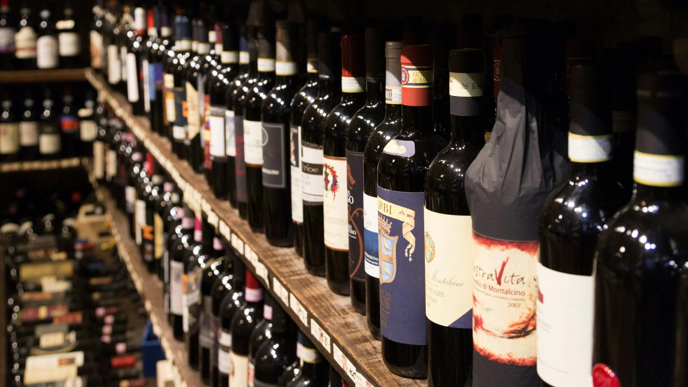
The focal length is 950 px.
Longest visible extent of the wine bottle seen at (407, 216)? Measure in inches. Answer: 12.7 in
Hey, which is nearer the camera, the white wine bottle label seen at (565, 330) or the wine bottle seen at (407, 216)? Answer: the white wine bottle label
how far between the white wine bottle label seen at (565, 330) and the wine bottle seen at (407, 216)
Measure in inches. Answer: 9.7 in
